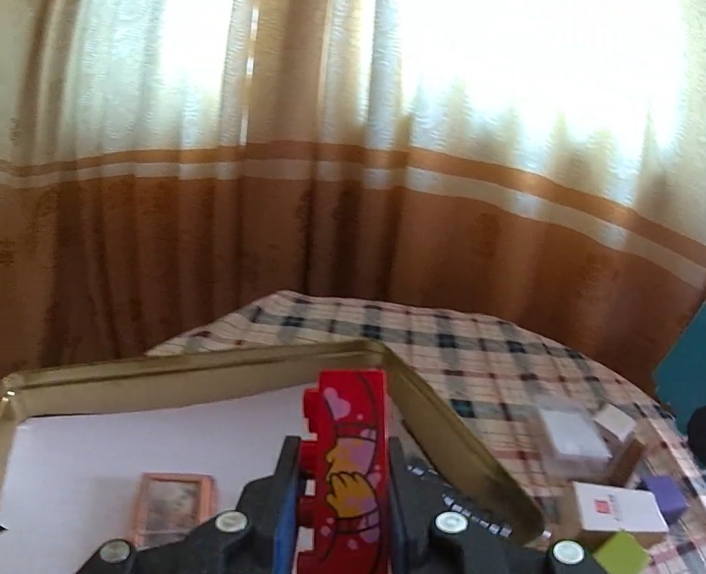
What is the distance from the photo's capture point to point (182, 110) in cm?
70.3

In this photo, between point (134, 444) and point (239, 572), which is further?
point (134, 444)

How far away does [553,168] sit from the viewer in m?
0.50

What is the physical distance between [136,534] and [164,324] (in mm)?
854

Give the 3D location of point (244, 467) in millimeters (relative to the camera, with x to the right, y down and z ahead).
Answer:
(-66, 106, 208)

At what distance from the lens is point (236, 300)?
2.530 ft

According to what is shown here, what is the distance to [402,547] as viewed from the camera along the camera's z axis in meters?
0.07

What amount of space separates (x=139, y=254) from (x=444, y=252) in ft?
2.27

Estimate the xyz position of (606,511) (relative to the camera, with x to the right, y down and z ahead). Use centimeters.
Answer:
(16.1, 13.1, 17.3)

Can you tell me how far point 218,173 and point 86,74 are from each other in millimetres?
642

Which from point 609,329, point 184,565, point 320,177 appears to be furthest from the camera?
point 320,177

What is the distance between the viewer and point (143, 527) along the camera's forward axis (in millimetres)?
137

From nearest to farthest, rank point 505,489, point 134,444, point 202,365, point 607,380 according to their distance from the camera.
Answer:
point 505,489, point 134,444, point 202,365, point 607,380

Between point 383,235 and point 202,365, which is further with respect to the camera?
point 383,235

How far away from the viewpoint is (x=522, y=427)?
286mm

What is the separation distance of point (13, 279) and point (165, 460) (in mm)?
962

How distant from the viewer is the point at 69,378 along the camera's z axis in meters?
0.20

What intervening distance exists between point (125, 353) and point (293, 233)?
73.4cm

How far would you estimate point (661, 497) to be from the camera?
18.5cm

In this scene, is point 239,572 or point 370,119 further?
point 370,119

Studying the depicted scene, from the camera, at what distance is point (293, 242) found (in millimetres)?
664

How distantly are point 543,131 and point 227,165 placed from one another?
538 mm

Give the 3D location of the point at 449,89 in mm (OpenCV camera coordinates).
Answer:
(141, -297, 512)
